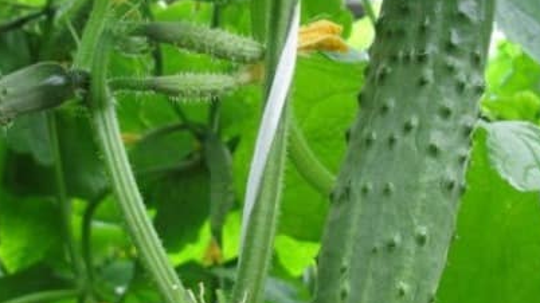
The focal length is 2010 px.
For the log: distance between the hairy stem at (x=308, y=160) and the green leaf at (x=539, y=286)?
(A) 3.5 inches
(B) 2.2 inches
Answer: A
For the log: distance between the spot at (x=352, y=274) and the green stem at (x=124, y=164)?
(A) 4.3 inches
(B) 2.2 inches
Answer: B
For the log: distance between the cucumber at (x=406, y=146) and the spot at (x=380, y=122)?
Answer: 0.4 inches
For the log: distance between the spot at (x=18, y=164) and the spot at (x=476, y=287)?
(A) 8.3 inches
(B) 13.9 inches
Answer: A
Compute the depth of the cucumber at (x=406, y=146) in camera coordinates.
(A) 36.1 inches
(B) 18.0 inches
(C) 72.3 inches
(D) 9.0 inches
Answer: B
